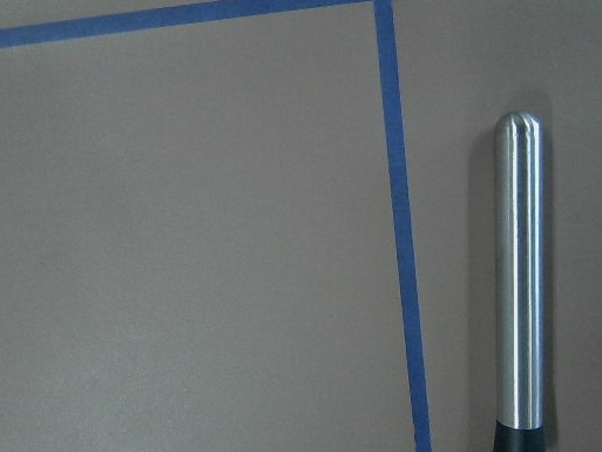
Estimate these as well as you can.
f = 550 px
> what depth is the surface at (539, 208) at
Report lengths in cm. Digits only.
28.6
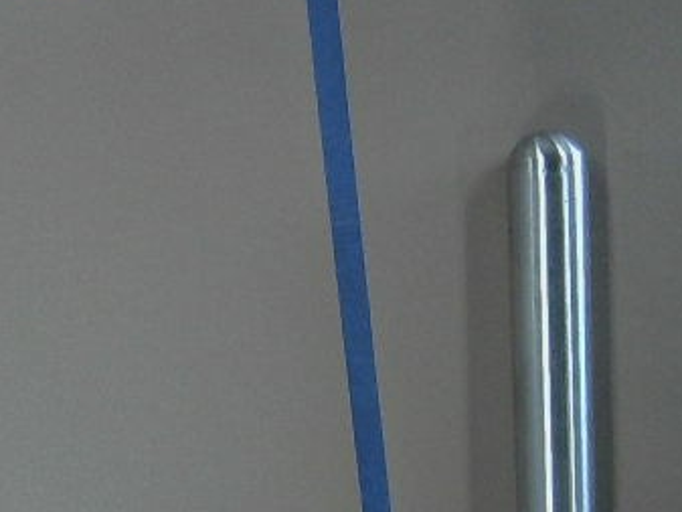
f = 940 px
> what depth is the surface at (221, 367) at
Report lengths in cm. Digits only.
31.6
